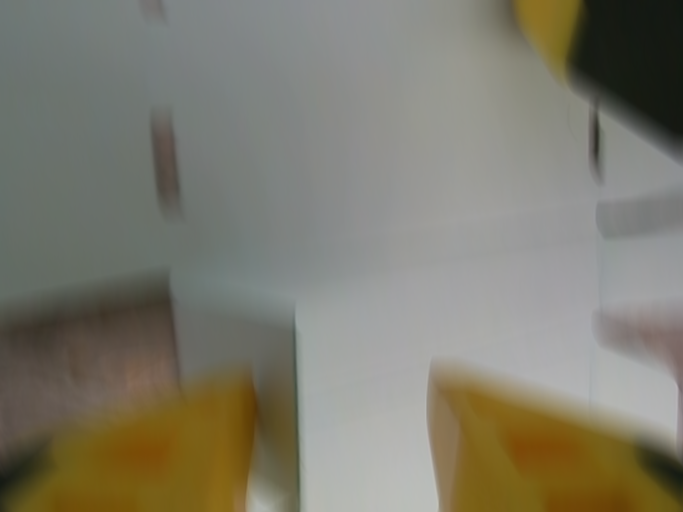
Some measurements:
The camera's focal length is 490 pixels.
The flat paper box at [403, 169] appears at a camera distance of 0.143 meters.
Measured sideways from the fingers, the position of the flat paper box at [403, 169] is 0.018 meters right.
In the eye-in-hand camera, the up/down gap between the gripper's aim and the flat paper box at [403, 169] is 0.023 meters up.
